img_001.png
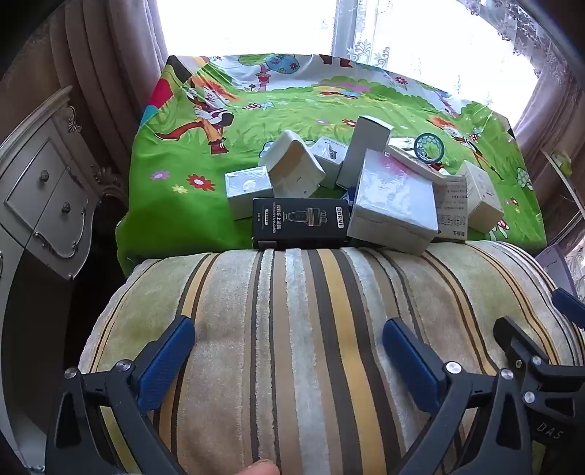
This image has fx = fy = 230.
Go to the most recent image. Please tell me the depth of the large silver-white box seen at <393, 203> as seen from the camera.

5.9 inches

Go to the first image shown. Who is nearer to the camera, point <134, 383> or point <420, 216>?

Point <134, 383>

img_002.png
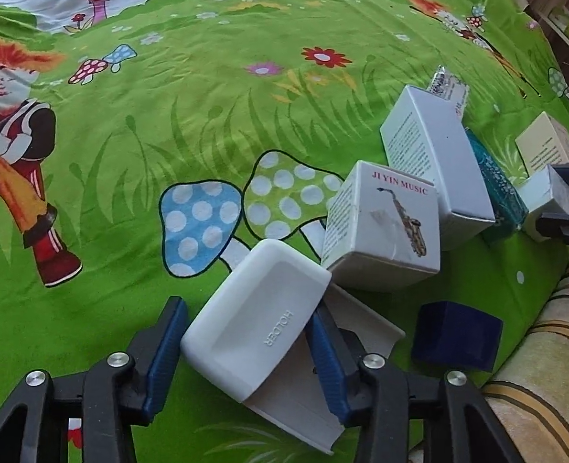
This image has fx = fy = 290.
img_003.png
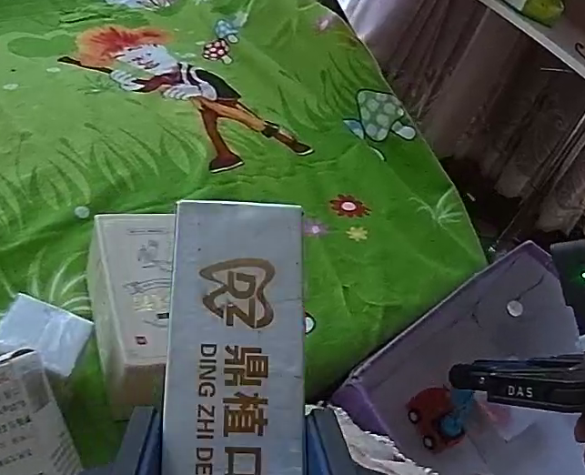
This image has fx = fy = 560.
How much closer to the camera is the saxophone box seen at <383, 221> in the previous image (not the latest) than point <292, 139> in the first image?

4.3 inches

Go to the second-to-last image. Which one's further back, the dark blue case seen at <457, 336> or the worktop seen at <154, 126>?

The worktop

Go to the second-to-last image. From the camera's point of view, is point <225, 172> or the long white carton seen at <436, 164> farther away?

Point <225, 172>

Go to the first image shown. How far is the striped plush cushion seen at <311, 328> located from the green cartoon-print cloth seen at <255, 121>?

14.3 inches

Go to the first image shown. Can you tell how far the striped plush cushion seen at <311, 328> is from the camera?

4.2 inches

